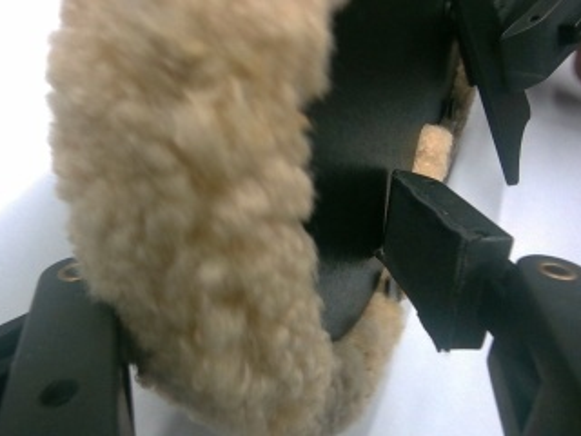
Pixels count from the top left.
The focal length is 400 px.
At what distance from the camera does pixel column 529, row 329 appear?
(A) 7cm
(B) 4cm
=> A
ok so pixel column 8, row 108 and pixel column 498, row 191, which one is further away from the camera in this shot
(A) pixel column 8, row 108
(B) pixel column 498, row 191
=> B
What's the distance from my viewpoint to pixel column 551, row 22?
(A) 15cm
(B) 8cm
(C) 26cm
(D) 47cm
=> A
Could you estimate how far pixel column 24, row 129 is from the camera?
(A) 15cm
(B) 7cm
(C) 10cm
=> A
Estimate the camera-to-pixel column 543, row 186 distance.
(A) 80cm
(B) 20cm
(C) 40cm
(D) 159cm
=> B
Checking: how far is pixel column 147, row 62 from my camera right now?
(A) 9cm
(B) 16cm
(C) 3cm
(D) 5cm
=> D
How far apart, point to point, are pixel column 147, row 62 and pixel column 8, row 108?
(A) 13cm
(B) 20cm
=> A
